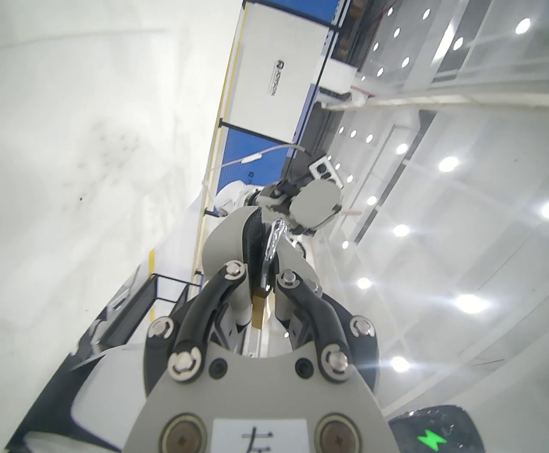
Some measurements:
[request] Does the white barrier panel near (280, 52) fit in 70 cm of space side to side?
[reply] Nope
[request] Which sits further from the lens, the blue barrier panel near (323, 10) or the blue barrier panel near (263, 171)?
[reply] The blue barrier panel near (263, 171)
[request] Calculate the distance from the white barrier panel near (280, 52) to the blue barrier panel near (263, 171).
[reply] 152.6 cm
